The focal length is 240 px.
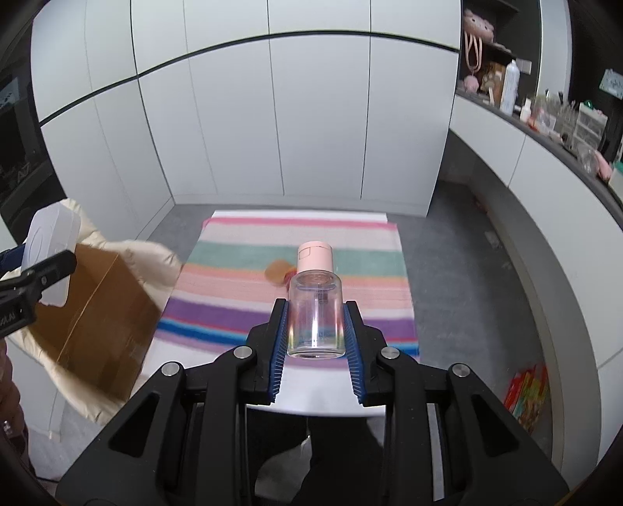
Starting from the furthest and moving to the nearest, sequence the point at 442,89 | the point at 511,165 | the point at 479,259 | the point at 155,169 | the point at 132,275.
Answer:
the point at 155,169
the point at 479,259
the point at 442,89
the point at 511,165
the point at 132,275

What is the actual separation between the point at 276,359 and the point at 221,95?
136.7cm

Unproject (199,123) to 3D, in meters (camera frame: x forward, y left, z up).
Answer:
(1.162, 0.667, 0.722)

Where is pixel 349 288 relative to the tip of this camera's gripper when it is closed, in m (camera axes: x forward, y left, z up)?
(0.390, -0.080, -0.056)

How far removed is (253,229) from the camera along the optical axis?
0.667m

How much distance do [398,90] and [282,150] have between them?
698 mm

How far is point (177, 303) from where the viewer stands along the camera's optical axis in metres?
0.487

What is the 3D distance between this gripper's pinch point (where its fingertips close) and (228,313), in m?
0.407

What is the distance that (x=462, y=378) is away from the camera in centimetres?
5.7

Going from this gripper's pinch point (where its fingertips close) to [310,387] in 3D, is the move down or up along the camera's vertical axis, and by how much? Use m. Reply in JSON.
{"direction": "down", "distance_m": 0.211}

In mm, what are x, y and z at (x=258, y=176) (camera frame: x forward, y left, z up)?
(1388, 328, 424)

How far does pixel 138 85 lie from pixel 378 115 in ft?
4.840

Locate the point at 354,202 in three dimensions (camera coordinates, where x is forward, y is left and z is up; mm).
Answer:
(1432, -254, 267)

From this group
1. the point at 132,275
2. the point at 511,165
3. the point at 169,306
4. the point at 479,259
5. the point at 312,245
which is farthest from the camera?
the point at 479,259

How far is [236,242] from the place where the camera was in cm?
63.1

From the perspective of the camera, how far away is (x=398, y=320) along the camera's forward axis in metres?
0.453

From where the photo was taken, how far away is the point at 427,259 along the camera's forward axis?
3.822 ft

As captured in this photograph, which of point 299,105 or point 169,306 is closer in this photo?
point 169,306

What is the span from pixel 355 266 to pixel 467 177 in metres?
1.801

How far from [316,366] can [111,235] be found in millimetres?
1366

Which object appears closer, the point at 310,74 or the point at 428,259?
the point at 310,74

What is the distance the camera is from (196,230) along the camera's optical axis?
1.386 meters

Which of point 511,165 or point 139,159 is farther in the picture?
point 139,159

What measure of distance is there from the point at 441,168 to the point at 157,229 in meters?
2.241

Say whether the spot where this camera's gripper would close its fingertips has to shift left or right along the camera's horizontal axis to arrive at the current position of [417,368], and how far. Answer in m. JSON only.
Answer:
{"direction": "right", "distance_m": 0.034}

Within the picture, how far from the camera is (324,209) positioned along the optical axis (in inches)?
58.97

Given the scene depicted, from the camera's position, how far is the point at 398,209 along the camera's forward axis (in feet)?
4.648
